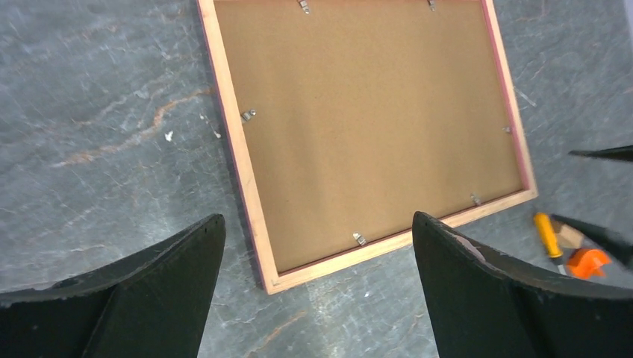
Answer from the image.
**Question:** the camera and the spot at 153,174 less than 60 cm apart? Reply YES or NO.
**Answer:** YES.

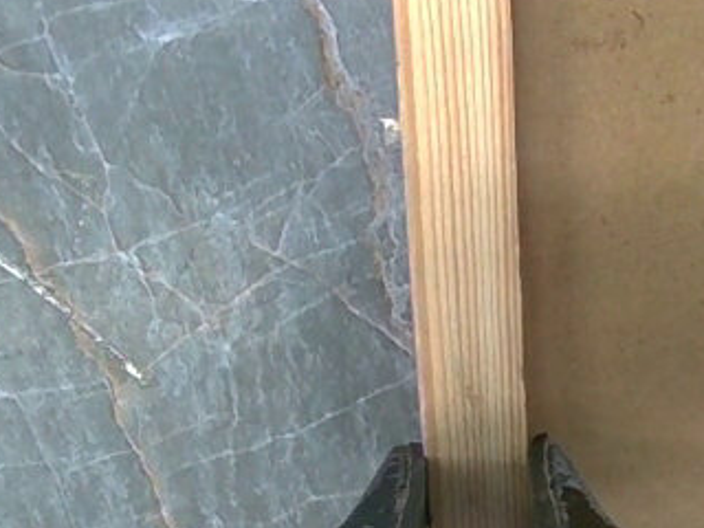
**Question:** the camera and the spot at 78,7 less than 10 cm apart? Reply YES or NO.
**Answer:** NO.

